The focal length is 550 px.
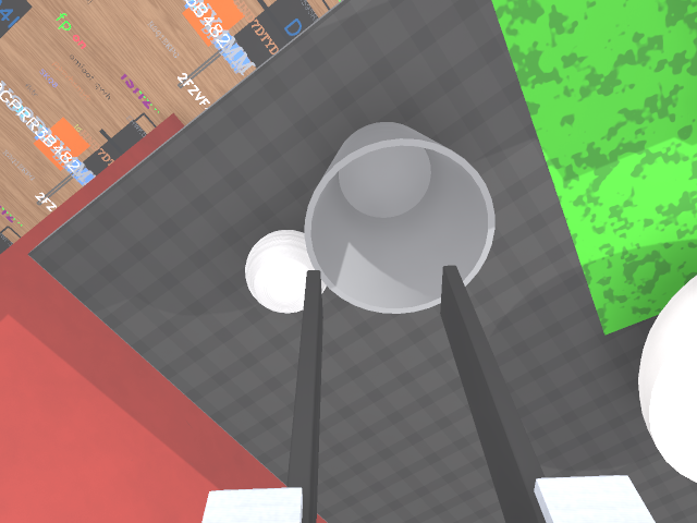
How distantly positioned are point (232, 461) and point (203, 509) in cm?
7.8

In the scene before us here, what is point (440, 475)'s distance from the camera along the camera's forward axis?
44.5cm

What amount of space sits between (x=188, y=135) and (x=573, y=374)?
12.21 inches

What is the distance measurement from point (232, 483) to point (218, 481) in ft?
0.070

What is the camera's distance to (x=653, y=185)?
13.22 inches

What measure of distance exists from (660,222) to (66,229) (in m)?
0.371

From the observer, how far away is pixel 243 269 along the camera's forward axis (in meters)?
0.356

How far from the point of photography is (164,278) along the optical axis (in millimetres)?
358

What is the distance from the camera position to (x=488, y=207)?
246 millimetres

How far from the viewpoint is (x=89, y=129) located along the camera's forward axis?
99.8cm

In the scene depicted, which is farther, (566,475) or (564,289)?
(566,475)

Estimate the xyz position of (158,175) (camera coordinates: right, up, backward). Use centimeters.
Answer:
(-11.3, 5.1, -32.7)

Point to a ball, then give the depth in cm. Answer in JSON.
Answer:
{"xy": [279, 270], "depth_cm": 30.5}

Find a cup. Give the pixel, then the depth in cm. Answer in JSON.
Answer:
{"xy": [396, 219], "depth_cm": 33.4}

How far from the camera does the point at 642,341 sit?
389mm

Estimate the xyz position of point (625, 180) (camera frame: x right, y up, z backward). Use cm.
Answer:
(16.8, 4.9, -33.4)

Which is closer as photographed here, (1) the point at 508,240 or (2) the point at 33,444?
(1) the point at 508,240

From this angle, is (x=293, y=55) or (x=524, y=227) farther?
(x=524, y=227)

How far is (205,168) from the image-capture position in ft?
1.067
